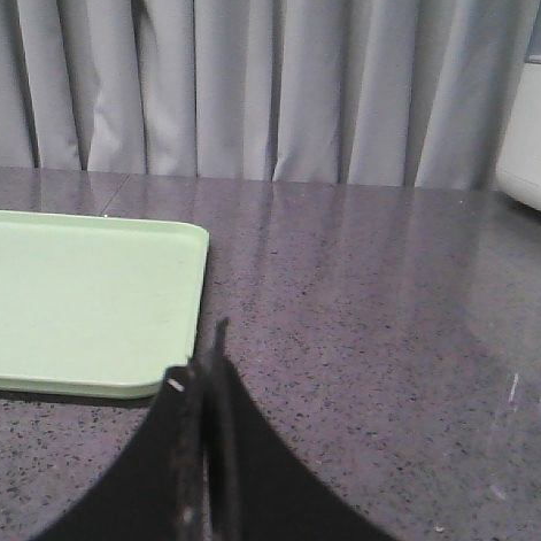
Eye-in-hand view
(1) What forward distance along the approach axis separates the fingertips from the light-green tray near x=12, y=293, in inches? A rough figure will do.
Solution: 10 in from the fingertips.
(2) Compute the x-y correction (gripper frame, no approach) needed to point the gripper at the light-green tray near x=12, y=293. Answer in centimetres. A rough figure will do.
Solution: Move the gripper 13 cm left and 9 cm down.
